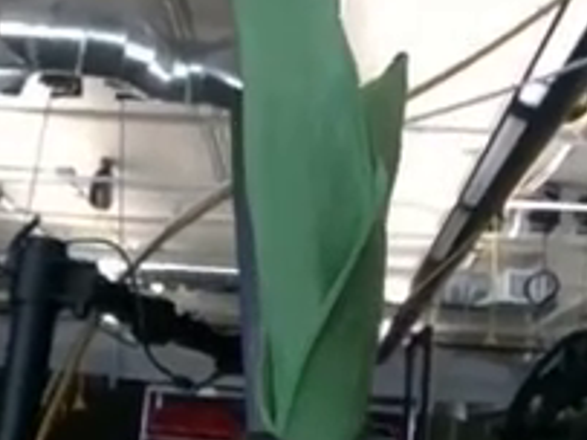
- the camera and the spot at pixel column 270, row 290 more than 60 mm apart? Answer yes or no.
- yes
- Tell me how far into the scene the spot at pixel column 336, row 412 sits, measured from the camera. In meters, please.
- 0.102 m
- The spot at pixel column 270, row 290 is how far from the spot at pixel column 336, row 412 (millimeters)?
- 16 mm
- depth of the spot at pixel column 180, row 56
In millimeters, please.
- 3777 mm
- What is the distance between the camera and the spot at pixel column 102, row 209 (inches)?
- 215.0 in
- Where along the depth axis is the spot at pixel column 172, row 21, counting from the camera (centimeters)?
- 388.1 cm
